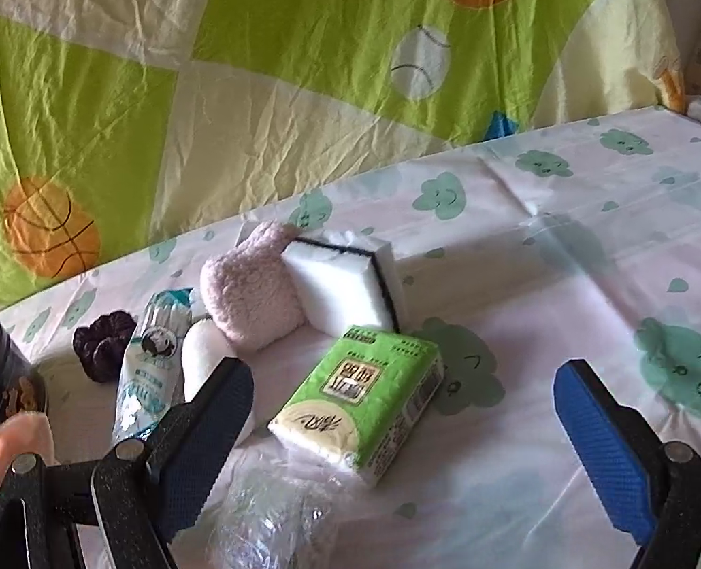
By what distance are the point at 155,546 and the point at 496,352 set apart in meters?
0.17

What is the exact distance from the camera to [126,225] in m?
0.43

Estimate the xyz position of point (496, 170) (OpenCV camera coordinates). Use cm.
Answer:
(12.5, -9.7, 33.5)

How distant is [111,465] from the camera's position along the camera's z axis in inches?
2.81

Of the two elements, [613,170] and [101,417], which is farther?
[613,170]

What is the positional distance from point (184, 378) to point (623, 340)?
246 mm

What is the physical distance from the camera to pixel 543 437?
0.15 m

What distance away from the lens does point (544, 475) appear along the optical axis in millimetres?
137

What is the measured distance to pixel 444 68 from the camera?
344mm

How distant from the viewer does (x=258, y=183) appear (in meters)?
0.42

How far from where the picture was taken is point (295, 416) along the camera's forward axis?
0.17 meters

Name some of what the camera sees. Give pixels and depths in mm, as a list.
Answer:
- white sponge [344,283]: 199 mm
- green tissue pack [361,399]: 166 mm

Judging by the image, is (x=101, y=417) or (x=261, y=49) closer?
(x=101, y=417)

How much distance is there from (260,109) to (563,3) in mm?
317

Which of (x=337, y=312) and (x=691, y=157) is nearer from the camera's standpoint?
(x=337, y=312)

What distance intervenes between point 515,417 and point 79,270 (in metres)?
0.52

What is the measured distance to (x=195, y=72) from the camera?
1.082ft

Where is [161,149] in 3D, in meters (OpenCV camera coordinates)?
(-0.194, -0.130, 0.375)
